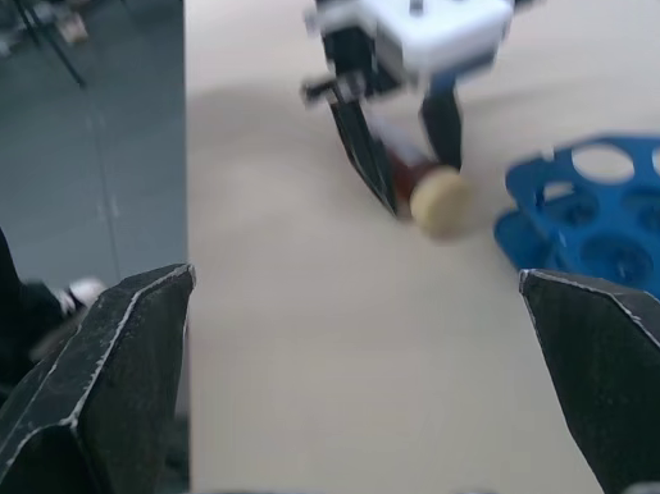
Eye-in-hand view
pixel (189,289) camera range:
96 millimetres
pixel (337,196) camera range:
307 millimetres
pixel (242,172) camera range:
331 millimetres
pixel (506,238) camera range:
267 millimetres
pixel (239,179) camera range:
327 millimetres
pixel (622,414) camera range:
74 millimetres
